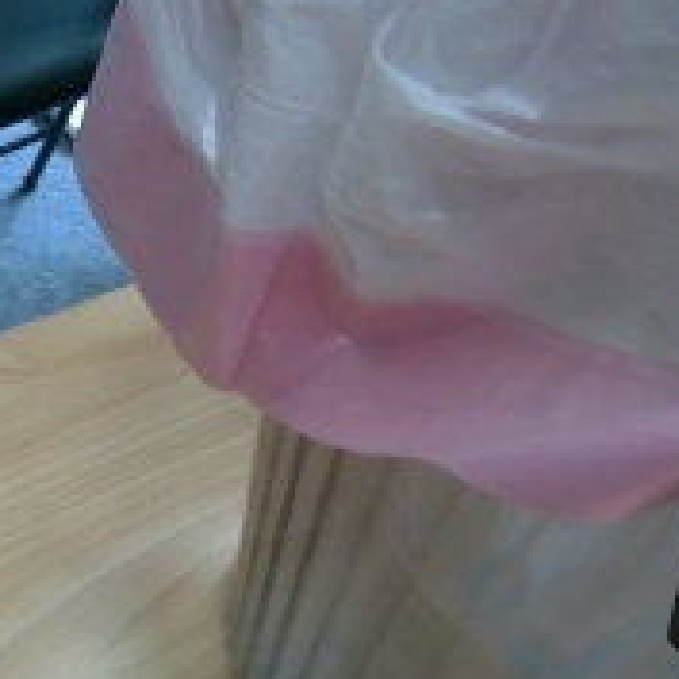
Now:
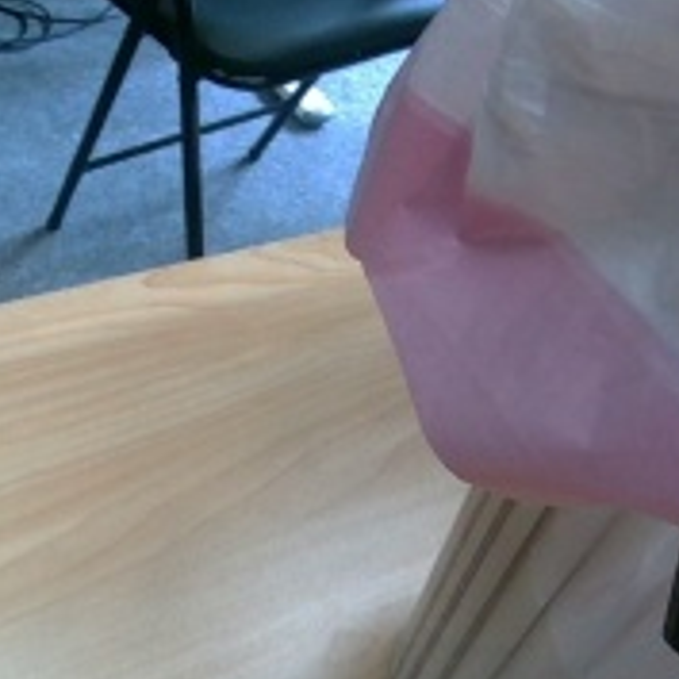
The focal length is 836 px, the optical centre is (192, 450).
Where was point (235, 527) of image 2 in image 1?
out of view
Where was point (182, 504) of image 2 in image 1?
out of view
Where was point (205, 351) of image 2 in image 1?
out of view
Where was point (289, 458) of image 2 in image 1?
out of view
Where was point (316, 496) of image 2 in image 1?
out of view
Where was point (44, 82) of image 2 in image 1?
out of view
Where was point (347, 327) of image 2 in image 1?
out of view
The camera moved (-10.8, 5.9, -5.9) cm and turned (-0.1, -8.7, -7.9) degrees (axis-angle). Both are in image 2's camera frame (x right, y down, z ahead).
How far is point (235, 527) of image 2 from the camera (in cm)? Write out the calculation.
Same point in image 1: out of view, so can't triangulate
Depth: about 29.2 cm
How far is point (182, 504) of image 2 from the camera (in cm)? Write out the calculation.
Same point in image 1: out of view, so can't triangulate
Depth: about 29.7 cm
